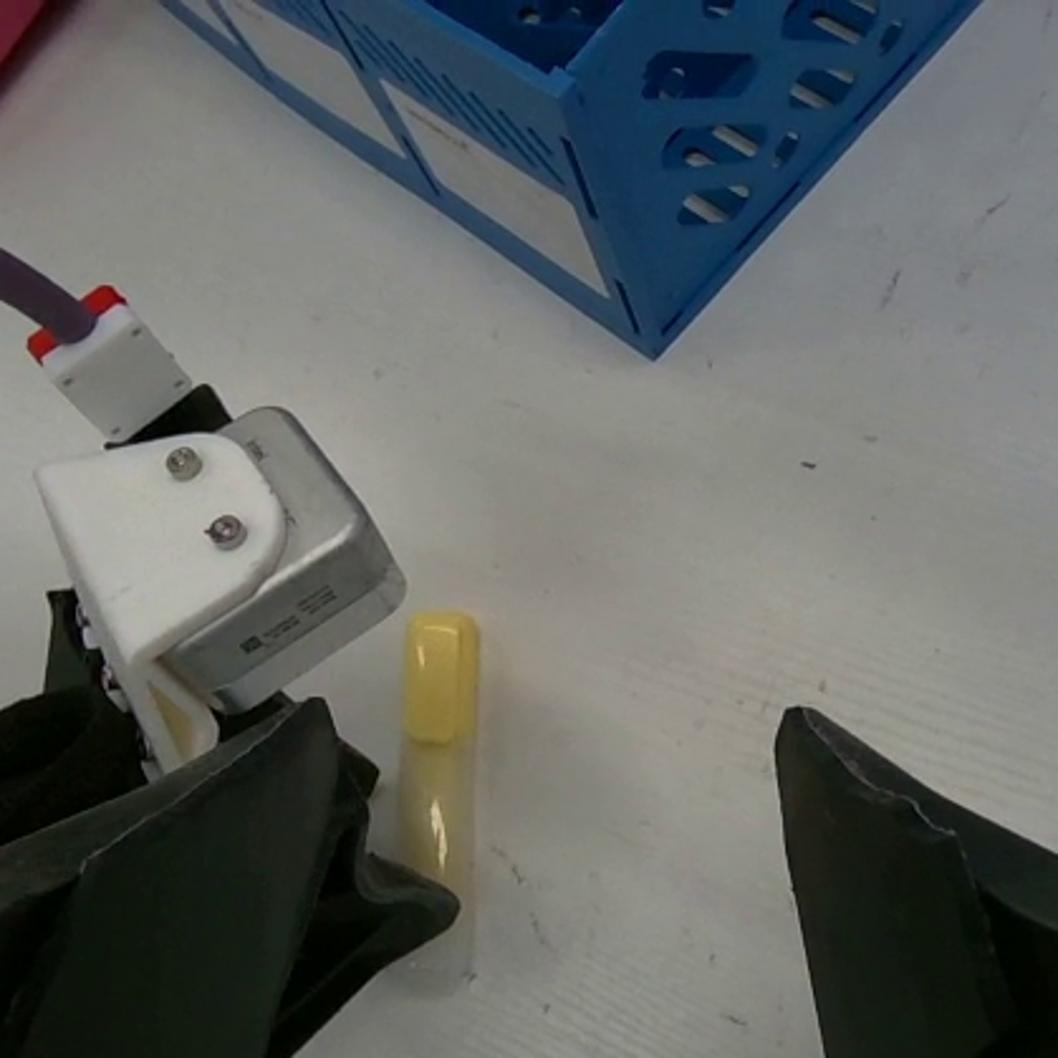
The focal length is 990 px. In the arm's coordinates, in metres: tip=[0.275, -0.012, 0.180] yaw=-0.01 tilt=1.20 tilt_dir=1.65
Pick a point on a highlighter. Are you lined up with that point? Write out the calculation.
Highlighter: pixel (438, 720)
Going straight down, the gripper lands at: (697, 831)
Error right in the picture ~ -0.080 m
Error up in the picture ~ 0.034 m
Picture right, in the arm's axes = (cos(yaw), sin(yaw)) = (cos(-0.01), sin(-0.01)) = (1.000, -0.010)
Picture up, in the arm's axes = (-sin(yaw), cos(yaw)) = (0.010, 1.000)
Move = error right * picture right + error up * picture up = -0.080 * (1.000, -0.010) + 0.034 * (0.010, 1.000) = (-0.080, 0.035) m
Target = tip + move = (0.275, -0.012) + (-0.080, 0.035) = (0.195, 0.023) m
Distance to move = sqrt((-0.080)**2 + 0.035**2) = 0.087 m
Lined up (within 0.02 m)? 0.087 >= 0.02, so no
